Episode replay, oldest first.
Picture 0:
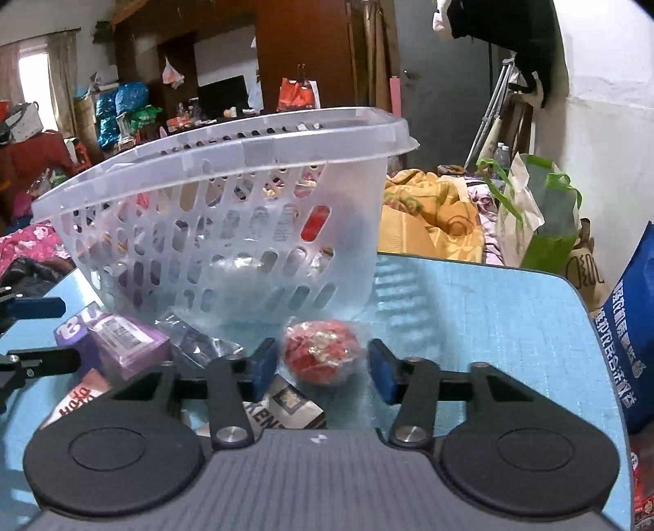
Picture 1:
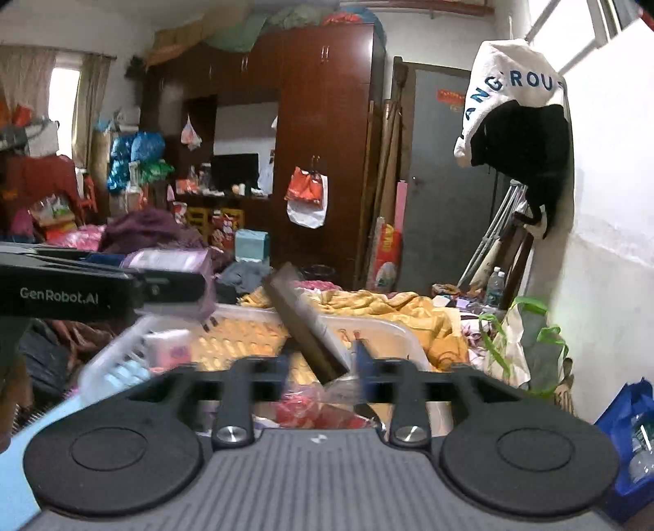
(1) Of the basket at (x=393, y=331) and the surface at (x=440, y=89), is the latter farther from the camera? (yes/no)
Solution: Yes
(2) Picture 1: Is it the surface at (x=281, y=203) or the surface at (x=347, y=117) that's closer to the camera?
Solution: The surface at (x=347, y=117)
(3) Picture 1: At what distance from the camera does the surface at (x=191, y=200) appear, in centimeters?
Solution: Approximately 285.8 cm
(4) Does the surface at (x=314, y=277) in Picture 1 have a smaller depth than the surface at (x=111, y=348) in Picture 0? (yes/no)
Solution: No
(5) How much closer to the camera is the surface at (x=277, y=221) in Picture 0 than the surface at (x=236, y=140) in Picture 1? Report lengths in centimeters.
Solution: 286.8 cm
